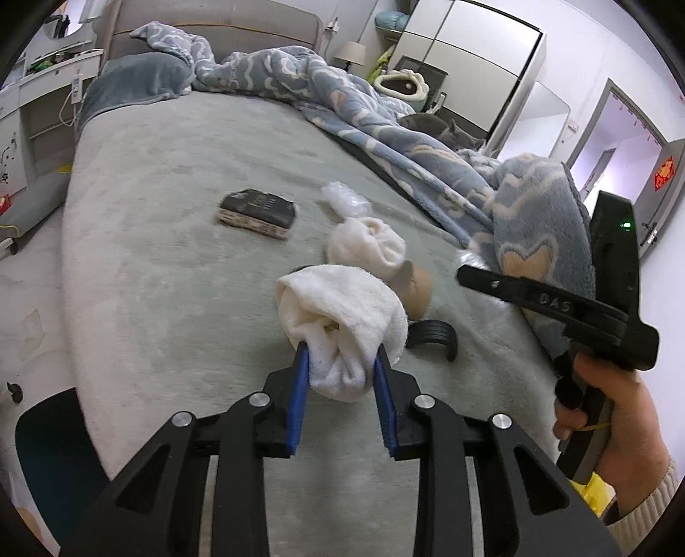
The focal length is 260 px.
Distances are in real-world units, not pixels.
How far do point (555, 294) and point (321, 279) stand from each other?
0.134 m

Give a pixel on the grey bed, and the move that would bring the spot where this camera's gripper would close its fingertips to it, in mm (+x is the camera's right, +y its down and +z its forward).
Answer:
(171, 266), offset (-134, -49, 48)

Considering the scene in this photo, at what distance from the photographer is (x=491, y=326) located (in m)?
0.254

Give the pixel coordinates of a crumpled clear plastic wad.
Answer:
[344, 199]

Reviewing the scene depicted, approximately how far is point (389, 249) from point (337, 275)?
0.320 feet

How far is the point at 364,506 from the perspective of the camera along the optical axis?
0.354 ft

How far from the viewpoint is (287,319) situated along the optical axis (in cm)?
12.4

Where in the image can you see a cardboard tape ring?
(415, 284)

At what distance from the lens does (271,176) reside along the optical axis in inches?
12.60

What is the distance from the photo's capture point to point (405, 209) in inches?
15.01

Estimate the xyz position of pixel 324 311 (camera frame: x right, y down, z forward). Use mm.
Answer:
(-7, 12, 114)

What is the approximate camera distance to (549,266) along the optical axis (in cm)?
23.7

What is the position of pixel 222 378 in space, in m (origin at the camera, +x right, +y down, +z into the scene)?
(-0.070, 0.056, 0.138)

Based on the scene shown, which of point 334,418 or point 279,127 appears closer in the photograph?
point 334,418

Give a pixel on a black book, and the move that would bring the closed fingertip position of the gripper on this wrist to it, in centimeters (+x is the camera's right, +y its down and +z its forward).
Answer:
[256, 211], offset (-7.5, -10.0, 9.3)

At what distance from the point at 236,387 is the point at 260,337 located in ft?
0.125

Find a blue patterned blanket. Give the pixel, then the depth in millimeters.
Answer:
[428, 142], 422 millimeters

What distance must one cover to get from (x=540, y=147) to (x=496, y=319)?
240.5 cm

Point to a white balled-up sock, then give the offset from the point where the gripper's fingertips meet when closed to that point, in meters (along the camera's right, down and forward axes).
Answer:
(342, 321), offset (0.001, -0.019, -0.022)

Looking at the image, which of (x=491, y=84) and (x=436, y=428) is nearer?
(x=436, y=428)

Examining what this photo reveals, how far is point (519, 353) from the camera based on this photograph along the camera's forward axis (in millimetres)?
237

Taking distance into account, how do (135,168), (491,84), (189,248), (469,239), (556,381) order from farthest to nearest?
(491,84) > (469,239) > (135,168) > (556,381) > (189,248)

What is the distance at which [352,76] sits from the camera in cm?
71.6
